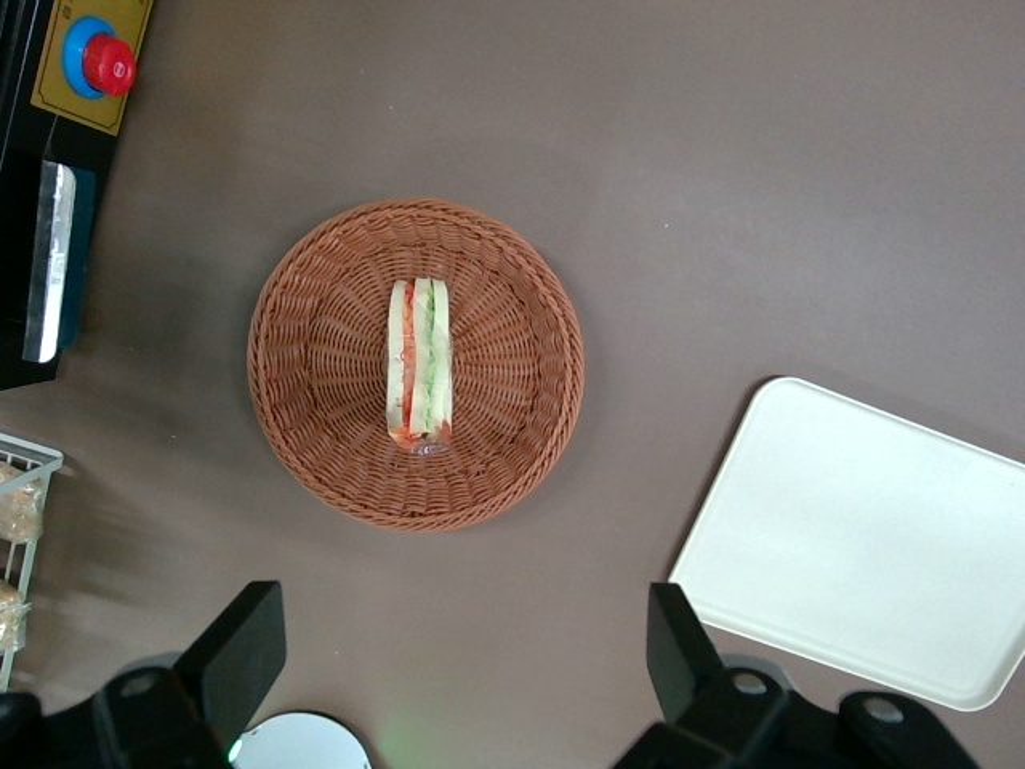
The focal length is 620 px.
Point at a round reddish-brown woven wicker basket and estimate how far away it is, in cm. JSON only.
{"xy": [321, 321], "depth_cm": 57.7}
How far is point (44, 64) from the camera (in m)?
0.432
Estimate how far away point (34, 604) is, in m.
0.654
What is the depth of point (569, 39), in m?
0.534
